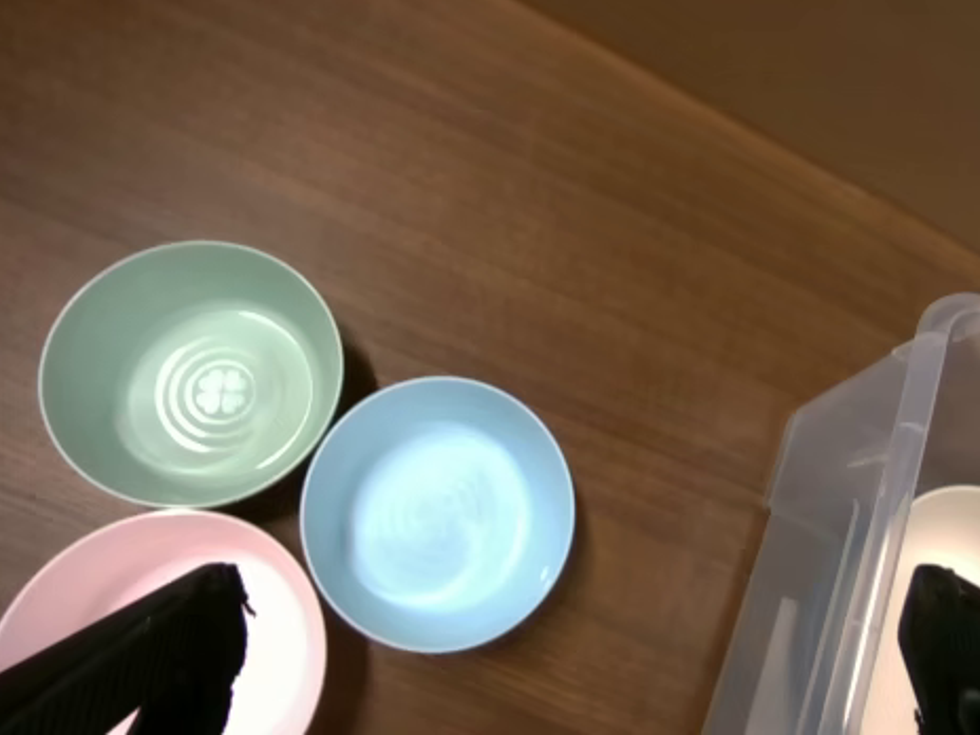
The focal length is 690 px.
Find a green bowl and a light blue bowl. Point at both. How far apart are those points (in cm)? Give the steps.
Green bowl: at (191, 370), depth: about 33.8 cm
Light blue bowl: at (438, 512), depth: about 34.7 cm
Gap across the image: about 14.1 cm
Depth gap = 34.7 - 33.8 = 0.9 cm
Total distance = sqrt(gap across the image^2 + depth gap^2) = sqrt(14.1^2 + 0.9^2) = 14.1 cm
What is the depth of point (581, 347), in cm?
39.6
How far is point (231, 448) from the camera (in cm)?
33.2
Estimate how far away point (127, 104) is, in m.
0.373
